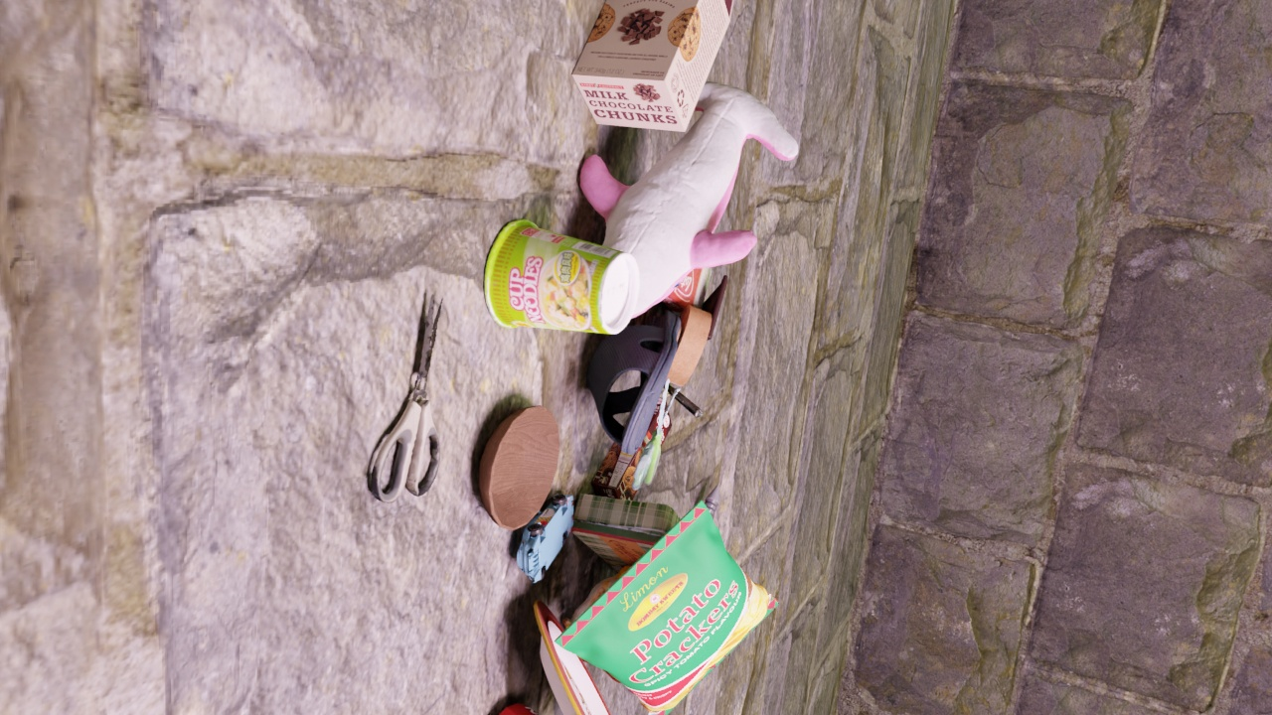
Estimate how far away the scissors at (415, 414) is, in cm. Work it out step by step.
Edge pixels: (441, 305), (377, 499)
Real size across the view ≈ 15.8 cm
Size in the image = √((441 - 377)² + (499 - 305)²) = 204 px
Focal length ≈ 910 px
Distance from the camera = focal length · real size / size in the image = 910 · 15.8 / 204 = 70.5 cm
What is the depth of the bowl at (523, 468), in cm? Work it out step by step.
Edge pixels: (539, 405), (499, 526)
Real size across the view ≈ 11.8 cm
Size in the image = √((539 - 499)² + (526 - 405)²) = 127 px
Distance from the camera = focal length · real size / size in the image = 910 · 11.8 / 127 = 84.6 cm
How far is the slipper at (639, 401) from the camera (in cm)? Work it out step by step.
Edge pixels: (663, 305), (612, 440)
Real size across the view ≈ 15.5 cm
Size in the image = √((663 - 612)² + (440 - 305)²) = 144 px
Distance from the camera = focal length · real size / size in the image = 910 · 15.5 / 144 = 98.0 cm
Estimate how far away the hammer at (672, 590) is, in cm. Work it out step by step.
Edge pixels: (707, 500), (648, 708)
Real size across the view ≈ 30.7 cm
Size in the image = √((707 - 648)² + (708 - 500)²) = 216 px
Distance from the camera = focal length · real size / size in the image = 910 · 30.7 / 216 = 129.3 cm
